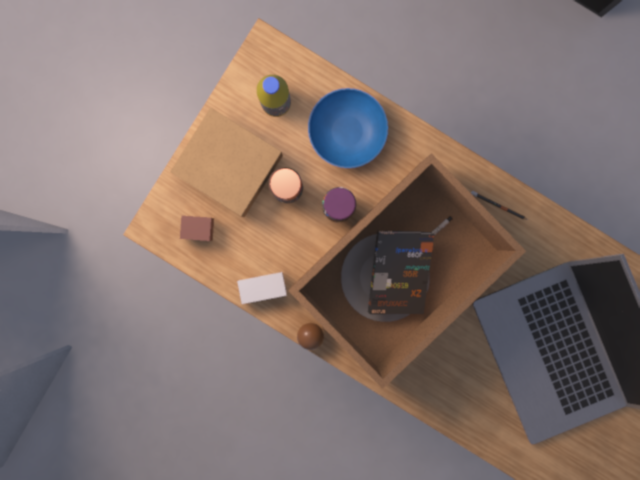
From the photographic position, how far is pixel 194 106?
265.9cm

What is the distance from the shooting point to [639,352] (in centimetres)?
160.5

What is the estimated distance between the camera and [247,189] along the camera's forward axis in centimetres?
166.9

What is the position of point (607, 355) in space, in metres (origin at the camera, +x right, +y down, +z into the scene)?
(0.601, 0.241, 1.723)

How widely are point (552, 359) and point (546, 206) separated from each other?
1.057 feet

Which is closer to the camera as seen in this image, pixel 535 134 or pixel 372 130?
pixel 372 130

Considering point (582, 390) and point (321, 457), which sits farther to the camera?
point (321, 457)

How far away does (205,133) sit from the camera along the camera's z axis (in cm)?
166.9

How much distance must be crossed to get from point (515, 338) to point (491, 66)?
1.213 m

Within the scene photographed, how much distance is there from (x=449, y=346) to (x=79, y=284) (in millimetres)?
1391

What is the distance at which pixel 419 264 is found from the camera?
5.524 feet

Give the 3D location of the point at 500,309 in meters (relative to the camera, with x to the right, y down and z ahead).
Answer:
(0.379, 0.146, 1.732)

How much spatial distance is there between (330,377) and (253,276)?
0.995m

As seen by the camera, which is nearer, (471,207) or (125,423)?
(471,207)

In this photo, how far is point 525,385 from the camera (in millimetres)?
1731

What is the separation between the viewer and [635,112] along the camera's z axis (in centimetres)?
266.0

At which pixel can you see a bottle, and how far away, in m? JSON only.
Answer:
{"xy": [273, 95], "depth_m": 1.585}

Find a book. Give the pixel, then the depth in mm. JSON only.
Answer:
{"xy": [400, 272], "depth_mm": 1677}

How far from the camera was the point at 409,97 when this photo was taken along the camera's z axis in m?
2.660
